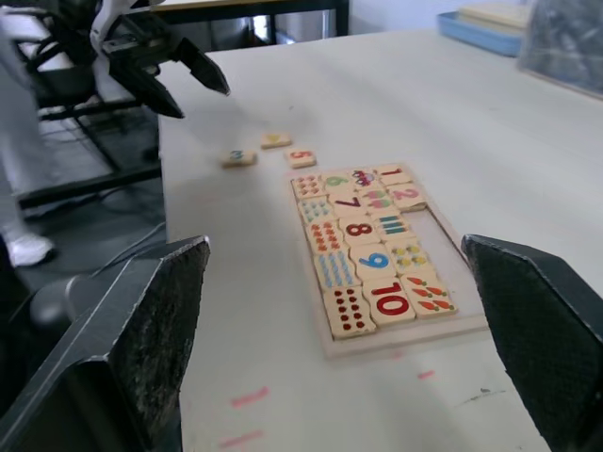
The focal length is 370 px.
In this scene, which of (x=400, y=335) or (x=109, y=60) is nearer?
(x=400, y=335)

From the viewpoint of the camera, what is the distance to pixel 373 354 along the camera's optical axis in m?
0.217

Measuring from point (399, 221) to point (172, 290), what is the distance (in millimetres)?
252

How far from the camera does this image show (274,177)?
1.225 feet

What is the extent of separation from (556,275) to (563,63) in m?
0.609

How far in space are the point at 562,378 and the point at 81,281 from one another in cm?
46.4

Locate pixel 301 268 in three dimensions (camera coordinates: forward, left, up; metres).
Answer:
(0.273, 0.001, -0.035)

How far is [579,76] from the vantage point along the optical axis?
0.506 metres

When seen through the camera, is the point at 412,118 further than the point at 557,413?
Yes

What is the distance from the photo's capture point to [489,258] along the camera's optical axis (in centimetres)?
8.7

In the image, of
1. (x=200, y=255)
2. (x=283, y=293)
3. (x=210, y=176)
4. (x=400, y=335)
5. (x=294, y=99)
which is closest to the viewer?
(x=200, y=255)

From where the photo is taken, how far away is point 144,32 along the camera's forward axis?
38.9 centimetres

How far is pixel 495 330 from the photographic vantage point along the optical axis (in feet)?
0.285

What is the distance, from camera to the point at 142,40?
1.272ft

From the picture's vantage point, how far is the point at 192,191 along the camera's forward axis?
1.177 feet

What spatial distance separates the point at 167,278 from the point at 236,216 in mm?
254

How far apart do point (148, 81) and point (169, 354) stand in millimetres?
391

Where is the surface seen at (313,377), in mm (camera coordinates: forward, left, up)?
(207, -6, -88)

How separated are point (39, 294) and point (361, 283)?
1.192 ft

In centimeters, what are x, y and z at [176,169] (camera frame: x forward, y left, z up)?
(39.1, 13.5, 5.6)

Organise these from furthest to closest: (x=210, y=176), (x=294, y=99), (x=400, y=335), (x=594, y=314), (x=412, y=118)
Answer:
(x=294, y=99)
(x=412, y=118)
(x=210, y=176)
(x=400, y=335)
(x=594, y=314)

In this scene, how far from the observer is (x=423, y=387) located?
7.88 inches

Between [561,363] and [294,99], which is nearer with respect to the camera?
[561,363]
